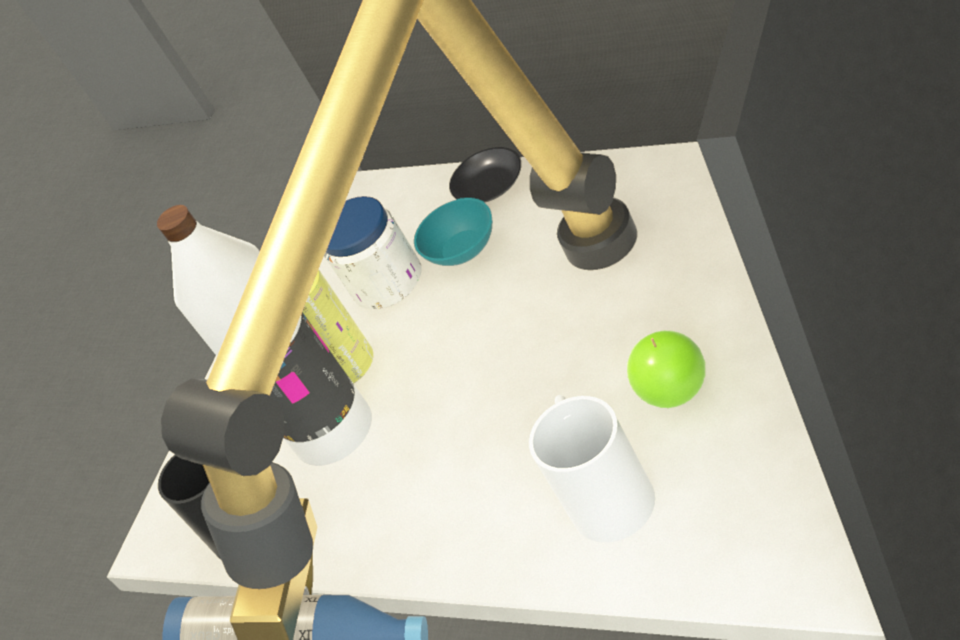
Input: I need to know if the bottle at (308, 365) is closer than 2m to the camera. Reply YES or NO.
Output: YES
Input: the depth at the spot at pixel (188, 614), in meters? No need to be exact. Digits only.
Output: 1.2
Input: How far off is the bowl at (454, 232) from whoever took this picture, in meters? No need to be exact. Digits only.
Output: 1.6
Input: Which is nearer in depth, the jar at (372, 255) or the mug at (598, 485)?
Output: mug
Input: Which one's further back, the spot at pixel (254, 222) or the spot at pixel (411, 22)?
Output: spot at pixel (254, 222)
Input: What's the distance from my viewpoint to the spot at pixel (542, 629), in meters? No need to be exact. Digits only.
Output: 2.2
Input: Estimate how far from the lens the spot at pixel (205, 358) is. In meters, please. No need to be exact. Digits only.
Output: 3.0
